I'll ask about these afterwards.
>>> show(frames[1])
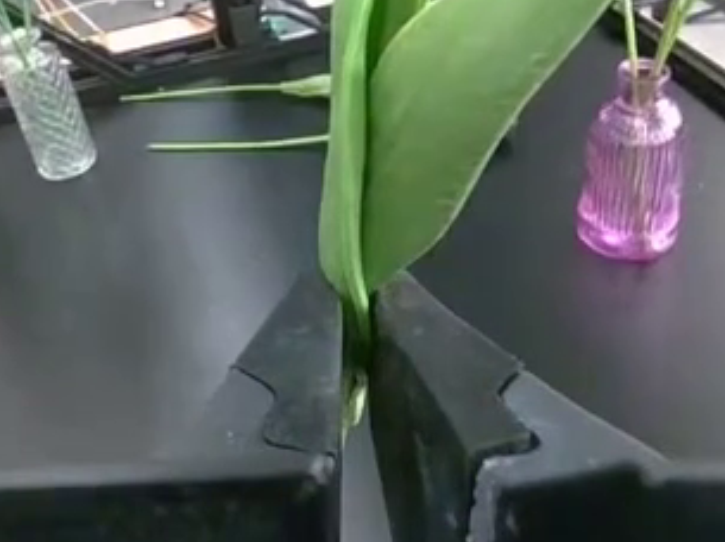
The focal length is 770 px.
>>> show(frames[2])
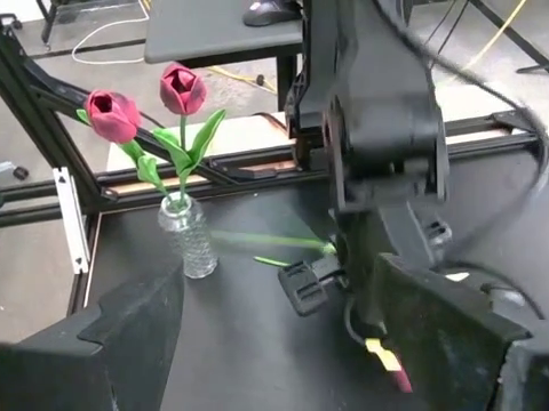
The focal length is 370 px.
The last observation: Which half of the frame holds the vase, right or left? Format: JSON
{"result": "left"}
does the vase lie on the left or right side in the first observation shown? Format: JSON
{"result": "right"}
